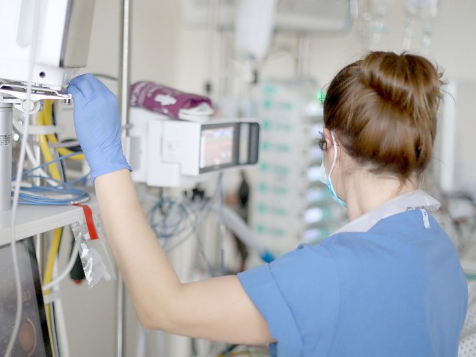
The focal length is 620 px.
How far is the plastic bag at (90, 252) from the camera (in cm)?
120.7
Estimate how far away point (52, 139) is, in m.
1.440
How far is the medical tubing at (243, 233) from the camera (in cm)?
214.5
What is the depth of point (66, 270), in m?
1.424
